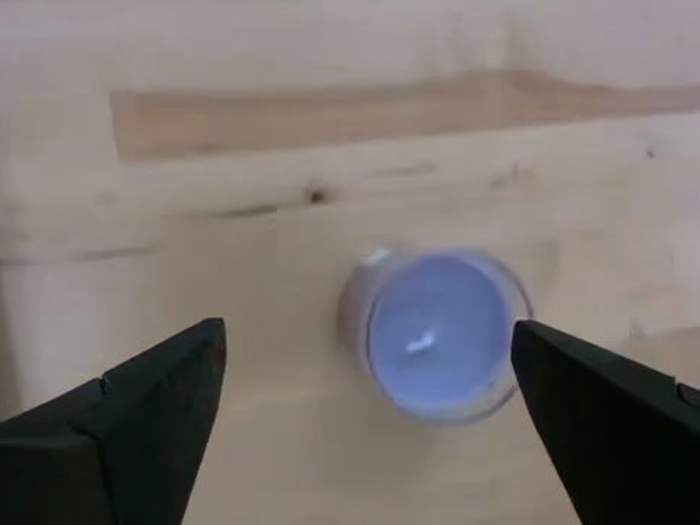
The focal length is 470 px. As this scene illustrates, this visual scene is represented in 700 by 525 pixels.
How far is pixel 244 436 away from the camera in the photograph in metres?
0.165

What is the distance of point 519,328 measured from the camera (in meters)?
0.107

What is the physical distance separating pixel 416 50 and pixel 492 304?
96 millimetres

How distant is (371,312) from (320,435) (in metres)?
0.048

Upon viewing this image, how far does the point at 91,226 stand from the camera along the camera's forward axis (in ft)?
0.495

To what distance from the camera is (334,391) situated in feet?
0.559

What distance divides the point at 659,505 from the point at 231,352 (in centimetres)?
12.7

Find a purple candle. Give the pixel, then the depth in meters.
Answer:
(436, 333), 0.174 meters

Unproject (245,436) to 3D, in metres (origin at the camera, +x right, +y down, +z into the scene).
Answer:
(-0.037, 0.062, 0.165)

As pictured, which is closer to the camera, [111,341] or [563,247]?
[111,341]

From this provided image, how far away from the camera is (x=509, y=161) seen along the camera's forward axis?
0.179 m

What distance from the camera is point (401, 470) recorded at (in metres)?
0.177

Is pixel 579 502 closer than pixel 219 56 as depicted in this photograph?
Yes

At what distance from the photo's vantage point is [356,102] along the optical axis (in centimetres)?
16.6

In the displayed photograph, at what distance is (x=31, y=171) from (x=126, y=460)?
0.404ft

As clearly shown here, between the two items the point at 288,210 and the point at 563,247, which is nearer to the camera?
the point at 288,210

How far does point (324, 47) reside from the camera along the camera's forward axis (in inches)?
6.39

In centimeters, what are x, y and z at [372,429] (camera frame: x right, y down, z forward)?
(0.8, 6.2, 17.4)
